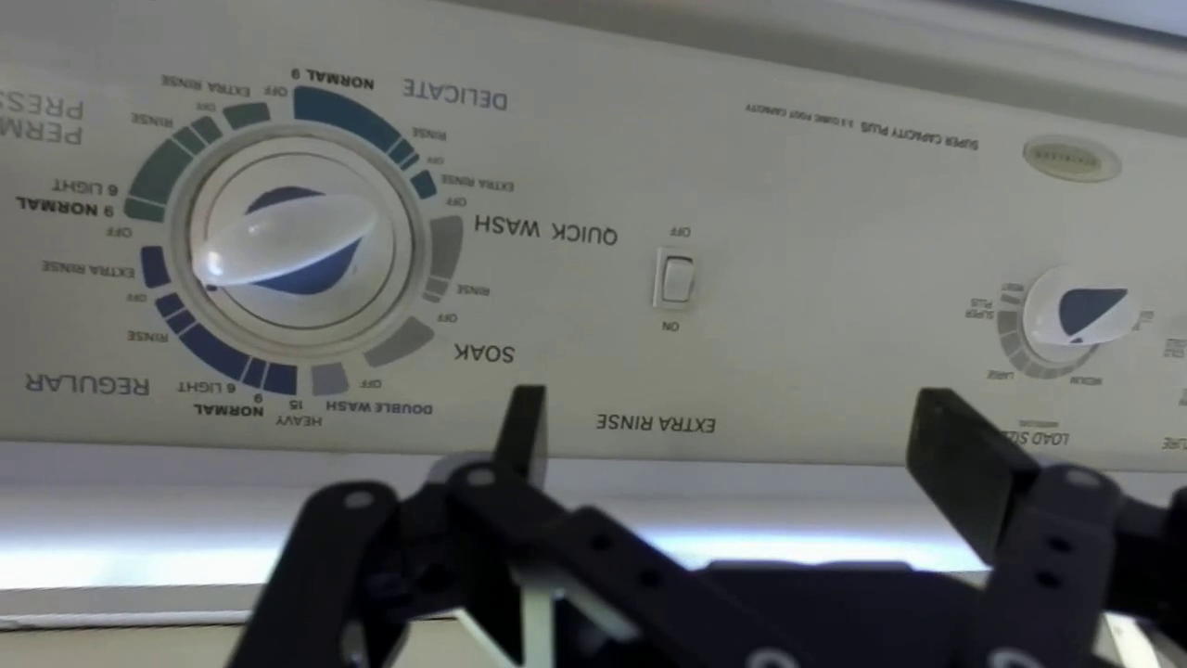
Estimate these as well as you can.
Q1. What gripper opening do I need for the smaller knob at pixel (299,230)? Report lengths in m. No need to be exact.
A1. Around 0.02 m across.

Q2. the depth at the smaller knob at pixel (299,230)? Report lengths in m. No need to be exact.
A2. I'd say 0.18 m.

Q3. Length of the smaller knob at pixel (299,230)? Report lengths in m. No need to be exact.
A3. Looks like 0.05 m.

